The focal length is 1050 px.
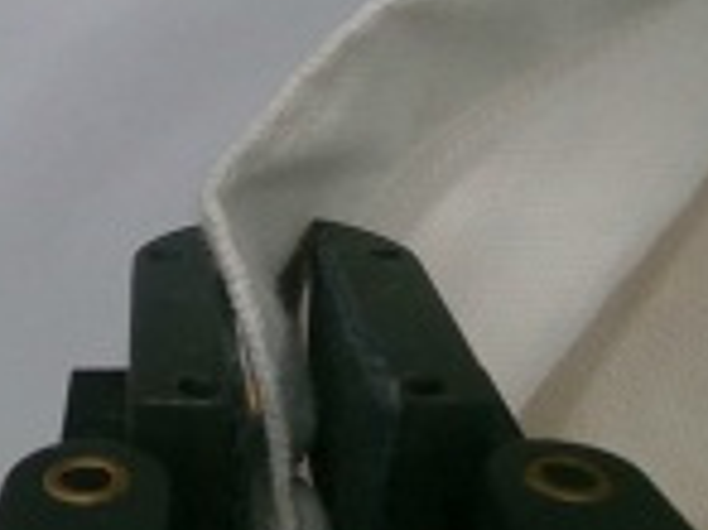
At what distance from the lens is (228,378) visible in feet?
0.27

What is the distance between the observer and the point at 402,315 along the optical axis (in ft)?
0.30

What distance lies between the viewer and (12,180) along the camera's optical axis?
21.6 centimetres

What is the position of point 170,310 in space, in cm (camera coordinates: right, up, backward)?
(-1.7, -0.4, -9.3)

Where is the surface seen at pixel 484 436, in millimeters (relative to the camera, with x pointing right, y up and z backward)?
(9, -12, -79)

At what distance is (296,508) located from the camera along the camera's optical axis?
8.9 centimetres

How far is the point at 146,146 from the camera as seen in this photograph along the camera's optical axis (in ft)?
0.72

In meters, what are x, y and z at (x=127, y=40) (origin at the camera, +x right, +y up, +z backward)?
(-0.051, 0.051, -0.230)

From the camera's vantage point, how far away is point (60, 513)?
6.7 centimetres

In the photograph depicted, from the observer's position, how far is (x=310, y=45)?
0.757ft

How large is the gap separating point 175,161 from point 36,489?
0.507 feet

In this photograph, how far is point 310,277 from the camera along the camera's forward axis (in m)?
0.11

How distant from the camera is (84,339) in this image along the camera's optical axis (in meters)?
0.20
